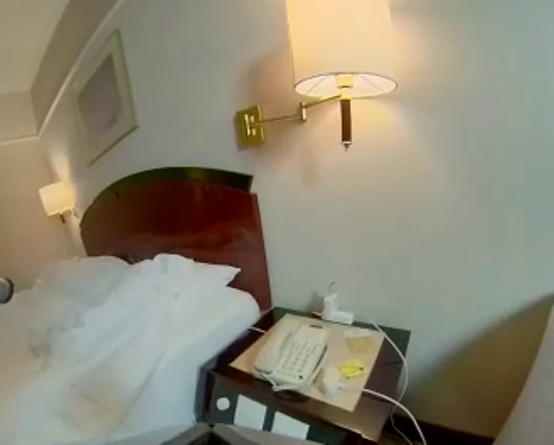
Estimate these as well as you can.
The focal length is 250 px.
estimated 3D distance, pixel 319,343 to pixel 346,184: 0.47m
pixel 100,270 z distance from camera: 1.18m
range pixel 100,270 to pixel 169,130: 0.84m
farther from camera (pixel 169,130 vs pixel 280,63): pixel 169,130
